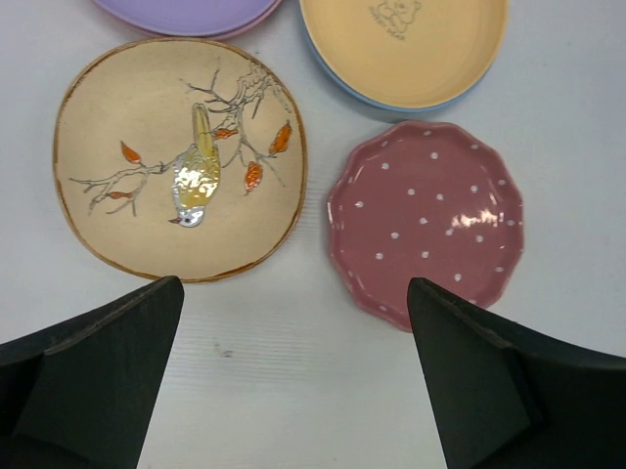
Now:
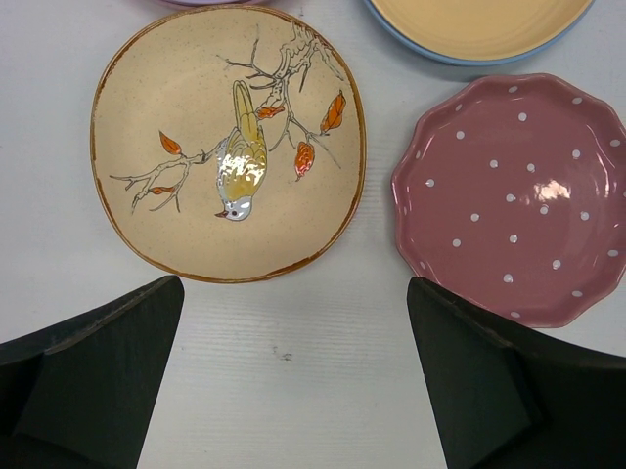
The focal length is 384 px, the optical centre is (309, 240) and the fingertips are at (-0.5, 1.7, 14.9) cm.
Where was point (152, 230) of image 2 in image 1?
[108, 232]
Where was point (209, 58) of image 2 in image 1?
[173, 81]
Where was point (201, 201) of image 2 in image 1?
[156, 208]
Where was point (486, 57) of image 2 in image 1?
[408, 105]
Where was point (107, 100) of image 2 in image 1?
[72, 108]
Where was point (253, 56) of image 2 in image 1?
[213, 84]
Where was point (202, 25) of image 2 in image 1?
[169, 53]
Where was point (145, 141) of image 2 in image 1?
[106, 149]
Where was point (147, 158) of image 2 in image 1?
[107, 165]
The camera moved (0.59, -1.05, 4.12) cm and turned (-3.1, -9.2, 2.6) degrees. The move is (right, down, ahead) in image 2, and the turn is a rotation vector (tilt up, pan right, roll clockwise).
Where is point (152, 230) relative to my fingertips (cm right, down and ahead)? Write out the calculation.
Match in image 1: (108, 232)
Lens distortion: small
Corrected for the turn = (108, 232) rotated by (3.1, 9.2, -2.6) degrees = (180, 220)
Parallax in x = 180 - 152 = 28 px
Pixels from centre = 180 - 309 = -129 px
Depth = (focal length × move right - pixels from centre × move ahead) / parallax = (384 × 0.59 - (-129) × 4.12) / 28 = (226.56 - (-531.48)) / 28 = 758.04 / 28 = 27.1 cm
Right of the camera = (x - centre x) × depth / focal length = (152 - 309) × 27.1 / 384 = -11.1 cm
Down from the camera = (y - centre y) × depth / focal length = (230 - 240) × 27.1 / 384 = -0.7 cm
From the fingertips = (right, down, depth) - fingertips = (-11.1, -0.7, 27.1) - (-0.5, 1.7, 14.9) = (-10.6, -2.4, 12.2) cm
Would the fingertips close on that exact spot? no
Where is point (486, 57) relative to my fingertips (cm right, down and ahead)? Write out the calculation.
Match in image 1: (408, 105)
Lens distortion: small, but there's too little parallax to triangulate reliably
Depth ≈ 27.7 cm
Right of the camera ≈ 13.0 cm
Down from the camera ≈ -13.4 cm
From the fingertips = (right, down, depth) - fingertips = (13.0, -13.4, 27.7) - (-0.5, 1.7, 14.9) = (13.5, -15.1, 12.8) cm
Would the fingertips close on that exact spot? no
